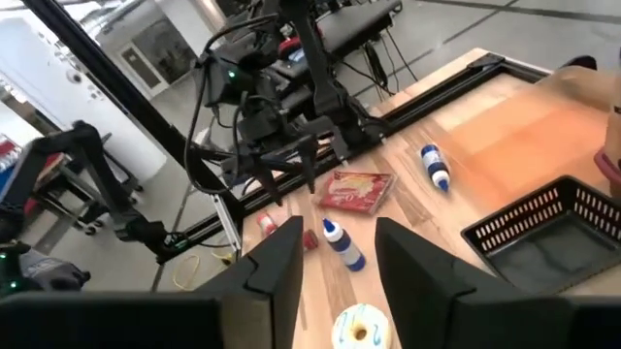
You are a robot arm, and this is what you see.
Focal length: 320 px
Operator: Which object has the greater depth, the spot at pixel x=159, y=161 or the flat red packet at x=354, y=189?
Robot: The spot at pixel x=159, y=161 sits farther back.
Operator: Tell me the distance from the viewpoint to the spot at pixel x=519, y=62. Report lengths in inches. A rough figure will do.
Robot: Roughly 28 inches.
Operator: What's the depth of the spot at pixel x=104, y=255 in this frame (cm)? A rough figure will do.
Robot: Maybe 355 centimetres.
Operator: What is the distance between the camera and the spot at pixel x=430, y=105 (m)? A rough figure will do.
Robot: 0.75 metres.
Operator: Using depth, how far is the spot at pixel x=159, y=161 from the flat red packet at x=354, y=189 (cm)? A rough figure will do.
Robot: Straight line: 478 centimetres.
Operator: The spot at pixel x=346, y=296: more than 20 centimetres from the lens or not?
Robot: yep
